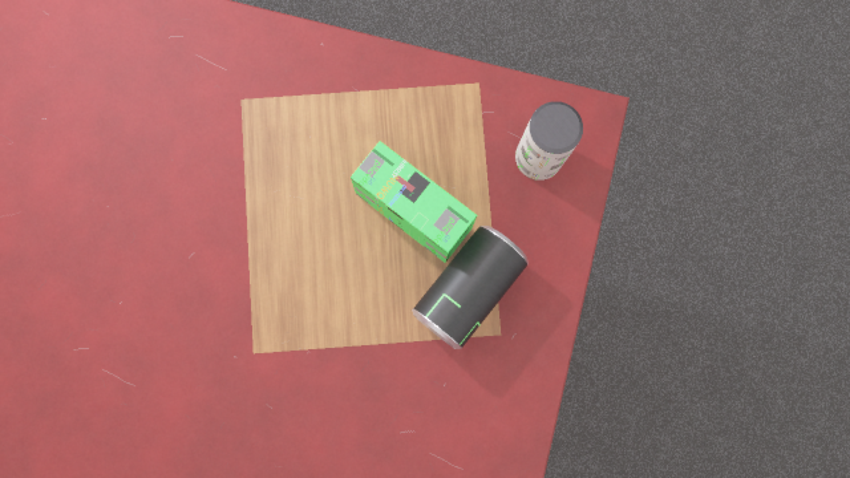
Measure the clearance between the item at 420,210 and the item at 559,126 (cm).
~8.4 centimetres
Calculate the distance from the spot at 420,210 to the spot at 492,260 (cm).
~9.2 centimetres
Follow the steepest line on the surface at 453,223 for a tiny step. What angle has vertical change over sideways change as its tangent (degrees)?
~0 degrees
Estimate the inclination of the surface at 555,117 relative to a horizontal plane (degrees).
~0 degrees
